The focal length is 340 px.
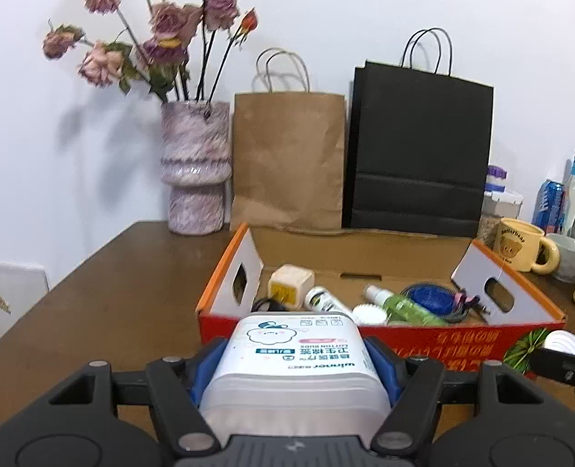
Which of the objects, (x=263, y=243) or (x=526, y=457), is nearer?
(x=526, y=457)

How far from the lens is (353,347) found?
0.110 metres

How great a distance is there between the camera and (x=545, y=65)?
1.848 ft

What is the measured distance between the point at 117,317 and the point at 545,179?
92.1cm

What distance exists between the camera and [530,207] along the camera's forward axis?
68.3cm

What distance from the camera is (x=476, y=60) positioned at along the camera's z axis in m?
0.583

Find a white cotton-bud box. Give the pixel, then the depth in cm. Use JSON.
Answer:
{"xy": [294, 365], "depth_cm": 10.1}

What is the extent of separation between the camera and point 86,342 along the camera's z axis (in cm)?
29.1

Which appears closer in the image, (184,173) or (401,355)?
(401,355)

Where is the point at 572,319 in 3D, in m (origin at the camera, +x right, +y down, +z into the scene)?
(0.423, 0.117, 0.356)

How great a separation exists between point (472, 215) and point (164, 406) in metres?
0.634

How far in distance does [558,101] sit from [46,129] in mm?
1257

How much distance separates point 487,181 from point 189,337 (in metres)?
0.583

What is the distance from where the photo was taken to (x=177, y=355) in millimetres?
291

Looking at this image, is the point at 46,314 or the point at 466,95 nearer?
the point at 46,314

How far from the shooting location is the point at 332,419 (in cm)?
8.1

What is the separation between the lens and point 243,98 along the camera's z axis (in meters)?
0.600

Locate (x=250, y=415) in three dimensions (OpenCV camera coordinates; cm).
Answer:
(-1.1, 5.0, 8.3)
